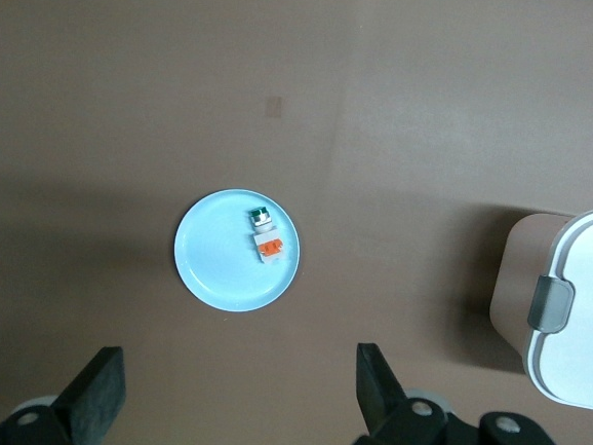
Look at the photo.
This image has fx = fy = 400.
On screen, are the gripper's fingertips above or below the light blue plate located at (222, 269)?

In the frame, the gripper's fingertips are below the light blue plate located at (222, 269).

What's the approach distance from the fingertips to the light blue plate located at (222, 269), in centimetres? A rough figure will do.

Still 43 centimetres.

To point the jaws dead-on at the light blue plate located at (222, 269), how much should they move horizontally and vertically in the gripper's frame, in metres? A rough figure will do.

It's 0.06 metres to the left and 0.08 metres down.

